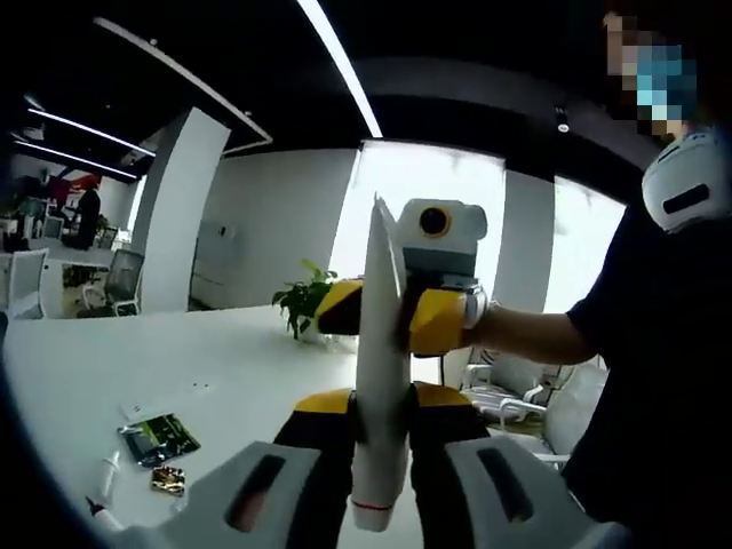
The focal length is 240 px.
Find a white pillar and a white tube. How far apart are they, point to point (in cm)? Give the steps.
White pillar: at (191, 143), depth ≈ 190.4 cm
White tube: at (382, 365), depth ≈ 9.3 cm
Offset in the image plane ≈ 259.6 cm
Depth offset = 190.4 − 9.3 = 181.1 cm
Distance = √(offset in the image plane² + depth offset²) = √(259.6² + 181.1²) = 316.5 cm
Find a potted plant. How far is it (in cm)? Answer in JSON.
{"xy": [301, 300], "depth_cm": 102.4}
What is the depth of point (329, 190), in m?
2.719
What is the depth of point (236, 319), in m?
1.093
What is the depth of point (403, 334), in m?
0.097
